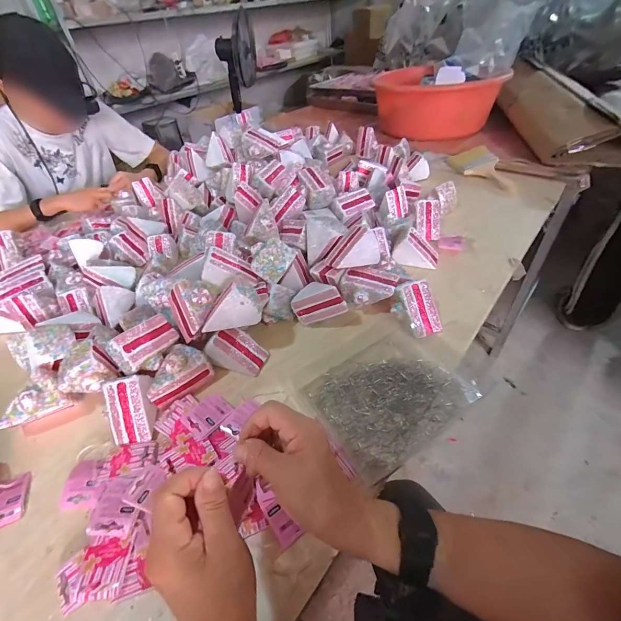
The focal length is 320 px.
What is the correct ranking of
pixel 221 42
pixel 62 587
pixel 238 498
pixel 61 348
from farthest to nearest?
1. pixel 221 42
2. pixel 61 348
3. pixel 62 587
4. pixel 238 498

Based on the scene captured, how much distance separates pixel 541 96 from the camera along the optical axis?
0.921m

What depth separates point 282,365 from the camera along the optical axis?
0.501 metres

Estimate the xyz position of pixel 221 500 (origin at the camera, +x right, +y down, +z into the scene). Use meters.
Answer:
(-0.066, 0.141, 0.239)

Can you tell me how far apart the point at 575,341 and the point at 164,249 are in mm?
1686

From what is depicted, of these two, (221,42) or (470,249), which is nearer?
(470,249)

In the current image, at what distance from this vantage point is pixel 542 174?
769 millimetres

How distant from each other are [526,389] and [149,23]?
2.865 meters

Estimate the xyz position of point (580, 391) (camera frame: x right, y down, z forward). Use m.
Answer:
(1.115, 0.334, 1.328)

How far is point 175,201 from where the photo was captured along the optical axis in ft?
2.529

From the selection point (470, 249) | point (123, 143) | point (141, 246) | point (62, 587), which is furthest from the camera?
point (123, 143)

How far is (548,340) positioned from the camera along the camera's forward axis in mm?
1430

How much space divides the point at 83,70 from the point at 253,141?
2013 millimetres

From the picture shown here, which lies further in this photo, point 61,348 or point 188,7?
point 188,7

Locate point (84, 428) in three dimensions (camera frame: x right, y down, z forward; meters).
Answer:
(-0.323, 0.169, 0.460)

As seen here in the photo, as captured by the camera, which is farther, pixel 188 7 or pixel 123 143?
pixel 188 7

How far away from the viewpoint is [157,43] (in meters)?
2.107

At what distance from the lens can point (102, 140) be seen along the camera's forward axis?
1051mm

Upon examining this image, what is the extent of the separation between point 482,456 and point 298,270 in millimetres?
973

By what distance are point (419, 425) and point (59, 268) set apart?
0.736 meters

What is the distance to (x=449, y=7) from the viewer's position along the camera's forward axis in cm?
133.7

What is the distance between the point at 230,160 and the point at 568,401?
1577 mm

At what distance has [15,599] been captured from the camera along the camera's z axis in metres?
0.332
